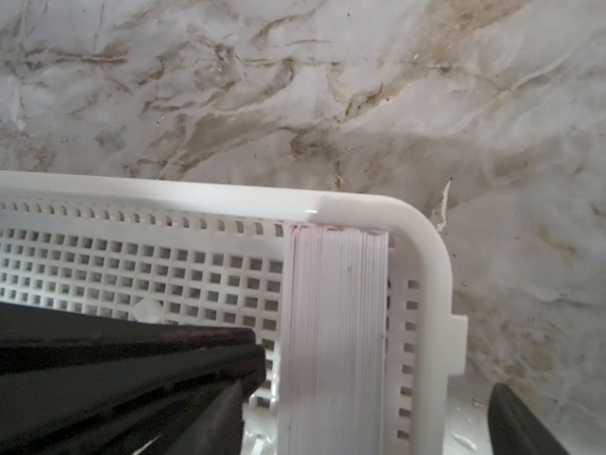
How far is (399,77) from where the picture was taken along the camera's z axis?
13.7 centimetres

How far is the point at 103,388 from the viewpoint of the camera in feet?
0.325

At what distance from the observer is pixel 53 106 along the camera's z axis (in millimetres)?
222

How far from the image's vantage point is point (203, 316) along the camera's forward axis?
16.9 cm

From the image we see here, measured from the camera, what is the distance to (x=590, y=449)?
0.345 ft

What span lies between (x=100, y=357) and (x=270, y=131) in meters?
0.098

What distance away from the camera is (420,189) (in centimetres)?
13.2

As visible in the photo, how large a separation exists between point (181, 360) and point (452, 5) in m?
0.152

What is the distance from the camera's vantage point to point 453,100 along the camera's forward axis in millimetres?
127

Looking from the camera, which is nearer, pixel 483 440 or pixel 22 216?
pixel 483 440

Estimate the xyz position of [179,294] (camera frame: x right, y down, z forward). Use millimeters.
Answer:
(-55, 28, 178)

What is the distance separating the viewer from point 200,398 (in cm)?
11.9

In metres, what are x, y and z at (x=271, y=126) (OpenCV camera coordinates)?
(-0.013, -0.043, 0.162)

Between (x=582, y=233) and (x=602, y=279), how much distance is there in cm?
1.6

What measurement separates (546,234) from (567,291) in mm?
19

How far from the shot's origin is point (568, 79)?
11.0cm

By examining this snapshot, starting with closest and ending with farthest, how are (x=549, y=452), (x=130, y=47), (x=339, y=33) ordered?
(x=549, y=452) → (x=339, y=33) → (x=130, y=47)

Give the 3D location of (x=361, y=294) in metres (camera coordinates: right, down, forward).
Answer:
(0.014, 0.015, 0.084)

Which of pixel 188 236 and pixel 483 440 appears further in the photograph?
pixel 188 236

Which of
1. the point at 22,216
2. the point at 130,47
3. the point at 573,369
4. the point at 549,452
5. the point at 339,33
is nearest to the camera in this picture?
the point at 549,452

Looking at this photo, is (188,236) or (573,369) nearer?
(573,369)

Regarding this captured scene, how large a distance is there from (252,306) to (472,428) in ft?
0.318

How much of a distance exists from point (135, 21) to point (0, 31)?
105 millimetres
